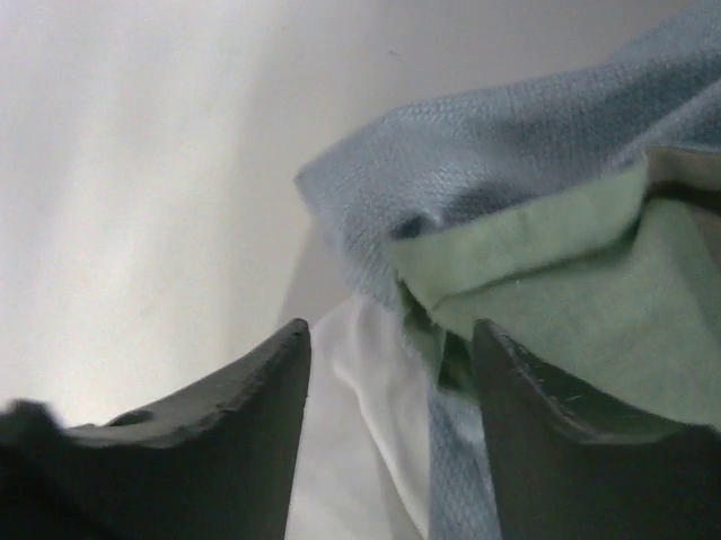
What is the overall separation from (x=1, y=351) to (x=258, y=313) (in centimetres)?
26.3

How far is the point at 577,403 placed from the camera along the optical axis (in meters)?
0.079

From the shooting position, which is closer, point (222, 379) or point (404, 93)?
point (222, 379)

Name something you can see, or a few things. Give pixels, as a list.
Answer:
- pillowcase (608, 145)

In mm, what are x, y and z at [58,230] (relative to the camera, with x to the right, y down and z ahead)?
(-291, -38, 485)

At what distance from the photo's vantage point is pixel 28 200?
0.491 m

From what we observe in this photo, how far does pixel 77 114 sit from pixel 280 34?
0.212m

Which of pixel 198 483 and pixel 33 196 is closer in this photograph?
pixel 198 483

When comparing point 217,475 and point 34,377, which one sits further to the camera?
point 34,377

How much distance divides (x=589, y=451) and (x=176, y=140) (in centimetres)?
47.9

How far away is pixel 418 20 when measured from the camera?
43.7 cm

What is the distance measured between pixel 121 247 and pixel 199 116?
0.144 meters

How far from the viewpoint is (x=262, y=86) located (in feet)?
1.504

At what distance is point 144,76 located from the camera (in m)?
0.475

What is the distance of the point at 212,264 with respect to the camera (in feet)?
1.502

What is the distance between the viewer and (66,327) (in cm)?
48.1

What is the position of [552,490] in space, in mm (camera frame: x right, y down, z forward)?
(30, 35, 74)

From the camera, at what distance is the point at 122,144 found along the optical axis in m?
0.476
